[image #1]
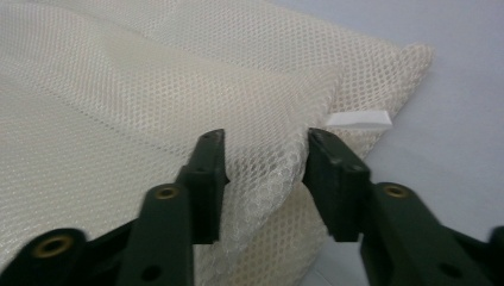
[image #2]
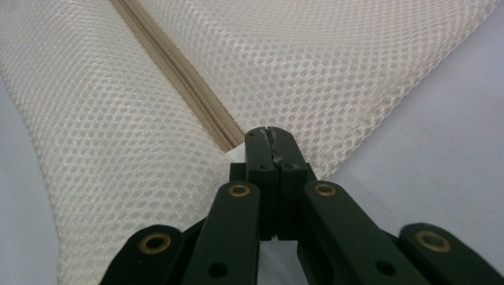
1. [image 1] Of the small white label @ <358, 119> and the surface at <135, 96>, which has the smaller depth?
the small white label @ <358, 119>
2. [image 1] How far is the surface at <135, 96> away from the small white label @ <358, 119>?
That's roughly 14.8cm.
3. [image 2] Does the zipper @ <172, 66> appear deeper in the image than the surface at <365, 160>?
yes
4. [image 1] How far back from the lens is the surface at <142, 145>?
It's roughly 16.7cm from the lens.
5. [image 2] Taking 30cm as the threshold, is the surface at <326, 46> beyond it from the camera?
no
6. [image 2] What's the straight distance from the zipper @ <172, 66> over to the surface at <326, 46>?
Straight line: 8.1cm.
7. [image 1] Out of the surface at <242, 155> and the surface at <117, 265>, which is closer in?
Closer: the surface at <117, 265>
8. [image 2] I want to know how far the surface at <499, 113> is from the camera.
Its depth is about 11.3cm.
